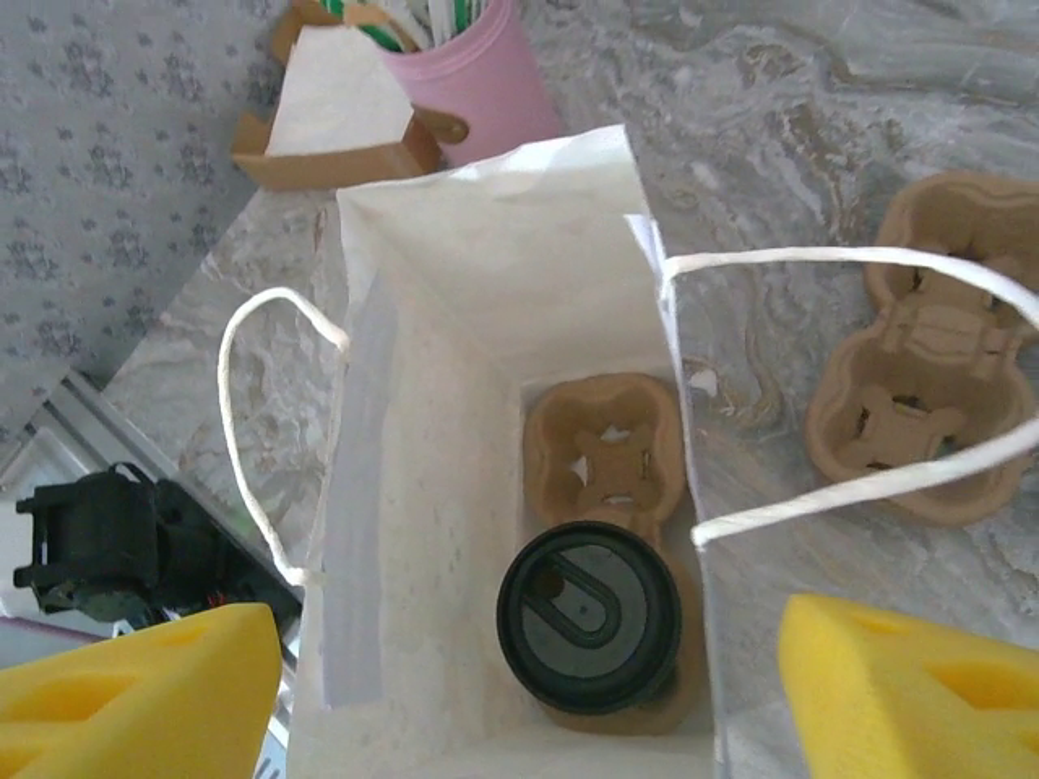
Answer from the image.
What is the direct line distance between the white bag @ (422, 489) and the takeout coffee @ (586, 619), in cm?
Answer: About 9.7cm
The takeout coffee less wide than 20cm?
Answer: Yep
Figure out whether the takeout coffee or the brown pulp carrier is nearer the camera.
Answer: The takeout coffee
